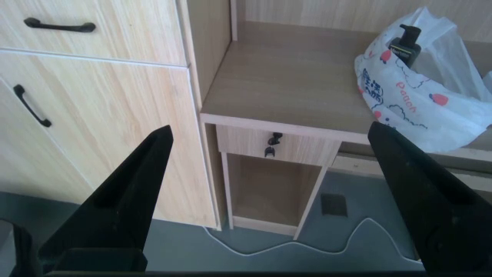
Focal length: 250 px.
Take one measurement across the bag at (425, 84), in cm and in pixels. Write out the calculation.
True span: about 28.5 cm
Edge pixels: (384, 30), (470, 142)
Span in pixels = sqrt((470 - 384)^2 + (142 - 30)^2) = 141 px
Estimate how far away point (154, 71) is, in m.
0.466
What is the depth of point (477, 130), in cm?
42.2
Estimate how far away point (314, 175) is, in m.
0.729
